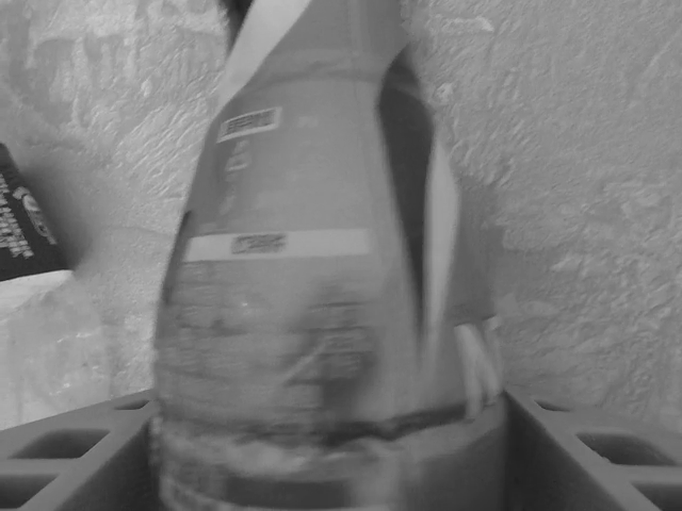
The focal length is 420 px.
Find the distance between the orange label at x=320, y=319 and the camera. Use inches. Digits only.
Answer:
2.1
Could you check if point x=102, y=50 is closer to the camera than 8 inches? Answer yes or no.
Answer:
Yes
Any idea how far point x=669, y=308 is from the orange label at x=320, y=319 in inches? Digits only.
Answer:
2.9
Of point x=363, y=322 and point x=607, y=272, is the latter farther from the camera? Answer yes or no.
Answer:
Yes
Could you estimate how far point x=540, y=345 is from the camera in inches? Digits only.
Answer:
3.6
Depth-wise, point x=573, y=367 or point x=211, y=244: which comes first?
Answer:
point x=211, y=244
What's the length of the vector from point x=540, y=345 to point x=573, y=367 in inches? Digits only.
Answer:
0.3
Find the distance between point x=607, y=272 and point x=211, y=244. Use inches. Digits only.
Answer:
3.1
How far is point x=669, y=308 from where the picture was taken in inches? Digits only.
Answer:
3.2
